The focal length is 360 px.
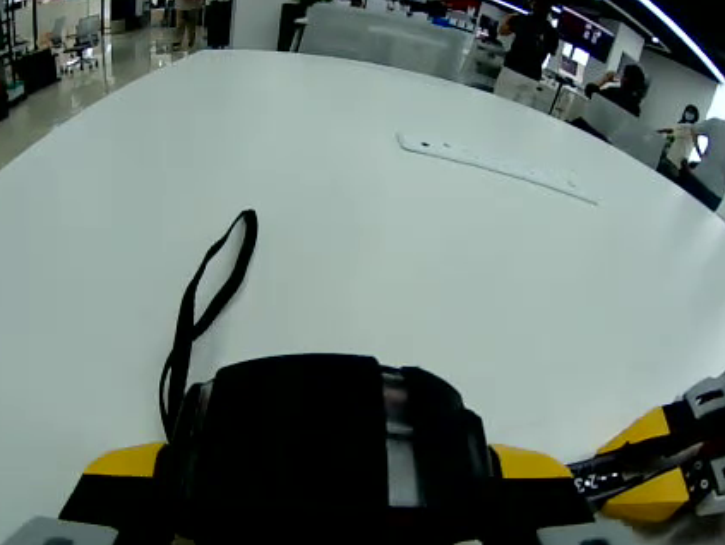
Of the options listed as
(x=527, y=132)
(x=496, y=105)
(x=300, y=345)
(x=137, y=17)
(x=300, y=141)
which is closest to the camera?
(x=300, y=345)

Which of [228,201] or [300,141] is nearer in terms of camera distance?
[228,201]

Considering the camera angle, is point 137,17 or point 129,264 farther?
point 137,17

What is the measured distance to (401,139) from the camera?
0.406 meters

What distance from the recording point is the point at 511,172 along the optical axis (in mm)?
414

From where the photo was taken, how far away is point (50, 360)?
4.95 inches

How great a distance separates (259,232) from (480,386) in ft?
0.537

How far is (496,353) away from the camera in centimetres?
19.2

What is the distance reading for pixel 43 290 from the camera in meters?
0.153

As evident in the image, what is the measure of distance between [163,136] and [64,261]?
0.200 metres

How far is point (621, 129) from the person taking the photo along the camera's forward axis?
126.4cm

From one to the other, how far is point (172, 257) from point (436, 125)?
41.8 centimetres

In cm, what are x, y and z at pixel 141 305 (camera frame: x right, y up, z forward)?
(-11.7, -1.7, 16.6)

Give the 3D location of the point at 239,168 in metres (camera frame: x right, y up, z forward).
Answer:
(-0.104, 0.089, 0.287)

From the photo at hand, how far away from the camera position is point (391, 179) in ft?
1.052

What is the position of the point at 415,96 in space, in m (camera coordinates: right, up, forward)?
(0.102, 0.328, 0.615)

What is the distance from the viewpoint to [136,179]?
252 mm

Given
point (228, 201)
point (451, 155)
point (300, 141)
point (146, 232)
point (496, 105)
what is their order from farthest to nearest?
point (496, 105)
point (451, 155)
point (300, 141)
point (228, 201)
point (146, 232)

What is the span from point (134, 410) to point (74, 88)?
168.28 inches

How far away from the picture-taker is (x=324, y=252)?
0.226 meters

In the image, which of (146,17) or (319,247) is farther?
(146,17)

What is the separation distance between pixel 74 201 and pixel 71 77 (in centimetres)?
475.2

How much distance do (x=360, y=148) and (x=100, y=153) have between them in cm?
27.3
